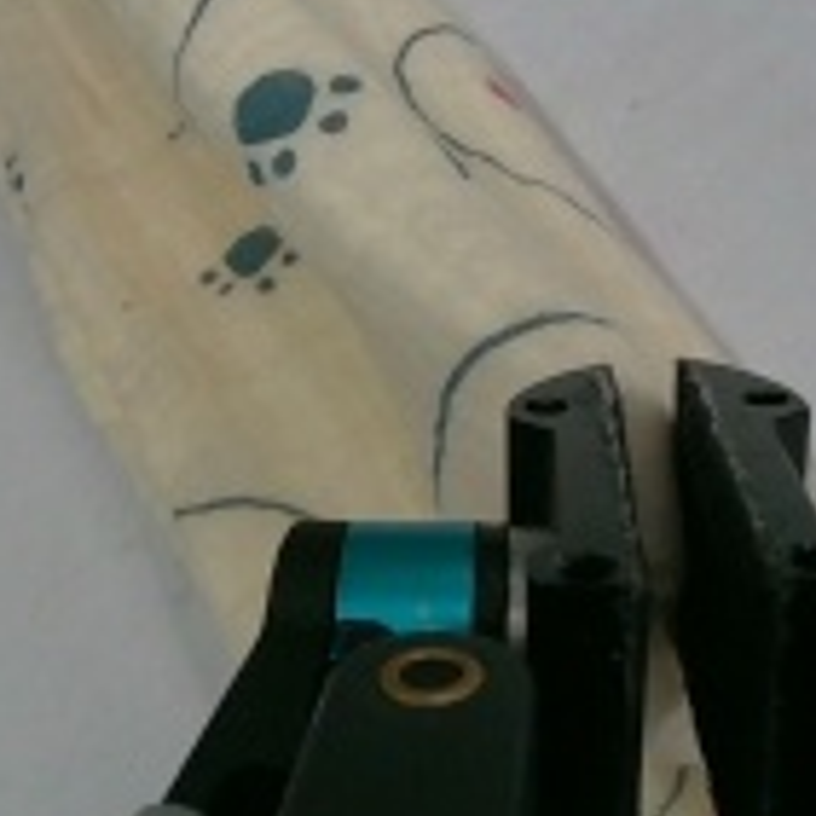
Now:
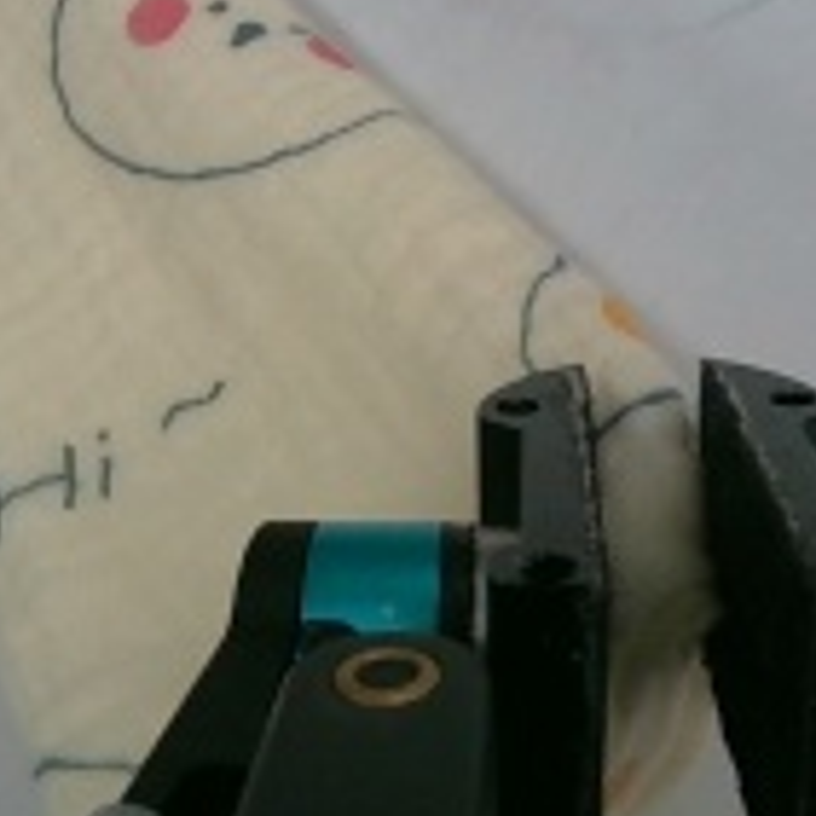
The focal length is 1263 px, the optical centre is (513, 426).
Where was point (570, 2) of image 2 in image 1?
out of view
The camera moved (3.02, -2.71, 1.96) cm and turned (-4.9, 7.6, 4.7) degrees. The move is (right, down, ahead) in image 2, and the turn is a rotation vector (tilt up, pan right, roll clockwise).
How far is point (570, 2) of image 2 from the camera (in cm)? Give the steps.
In image 1: out of view, so can't triangulate
Depth ≈ 17.1 cm
